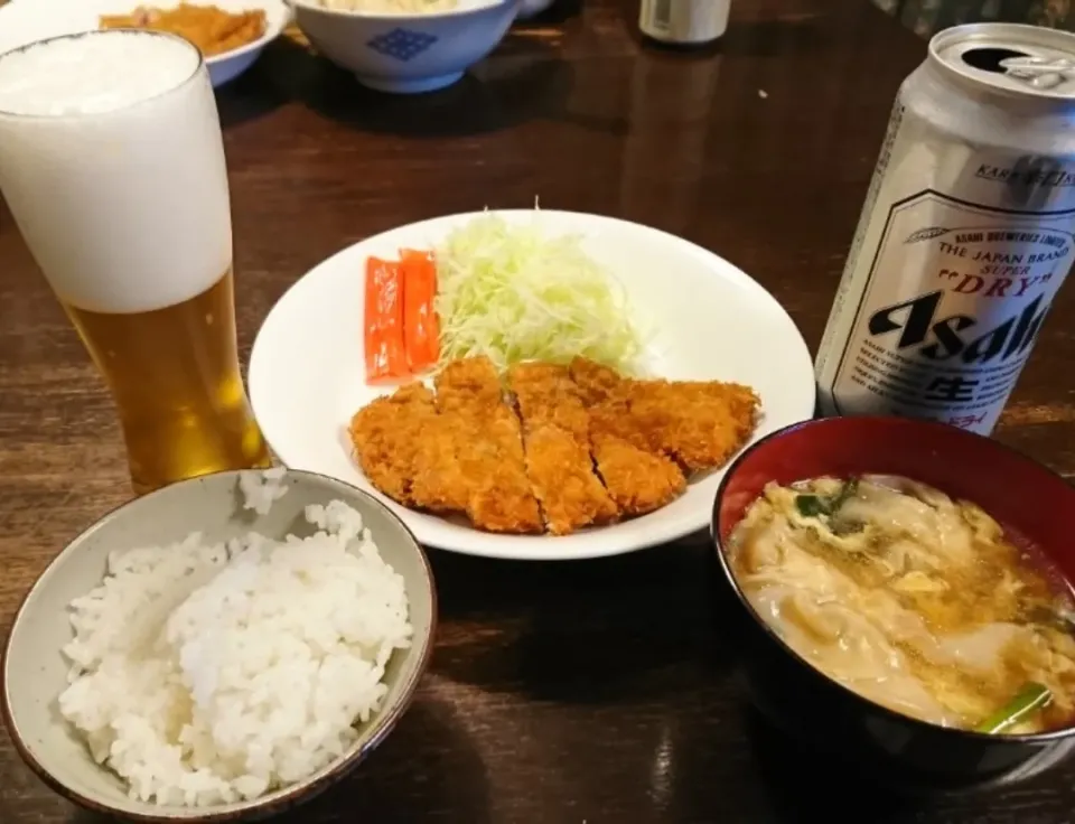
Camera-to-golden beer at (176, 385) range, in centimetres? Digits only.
51.1

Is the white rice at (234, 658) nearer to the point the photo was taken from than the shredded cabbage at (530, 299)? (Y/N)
Y

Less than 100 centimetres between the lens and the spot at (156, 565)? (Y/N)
Y

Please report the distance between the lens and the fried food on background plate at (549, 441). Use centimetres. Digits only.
53.8

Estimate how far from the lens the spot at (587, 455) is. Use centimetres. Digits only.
54.0

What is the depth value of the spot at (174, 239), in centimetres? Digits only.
48.2

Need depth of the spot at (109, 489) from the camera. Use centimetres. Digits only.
53.5

